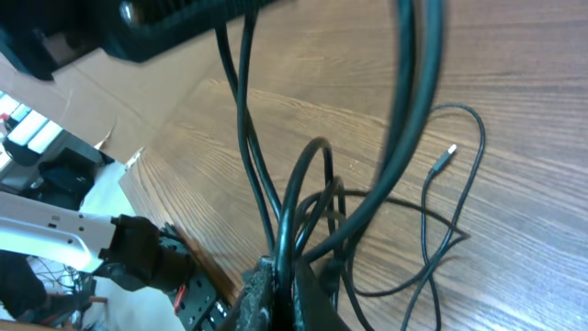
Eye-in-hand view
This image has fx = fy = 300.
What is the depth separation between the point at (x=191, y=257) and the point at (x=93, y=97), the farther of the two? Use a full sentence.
The additional distance from the camera to the point at (x=93, y=97), beyond the point at (x=191, y=257), is 31.1 cm.
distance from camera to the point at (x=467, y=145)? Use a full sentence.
From the viewpoint of this photo, the point at (x=467, y=145) is 37.9 cm away.
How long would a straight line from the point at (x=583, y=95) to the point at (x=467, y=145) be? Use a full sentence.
As the crow flies, the point at (x=583, y=95) to the point at (x=467, y=145) is 12.9 cm.
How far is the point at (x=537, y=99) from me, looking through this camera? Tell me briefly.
The point at (x=537, y=99) is at a depth of 36.2 cm.
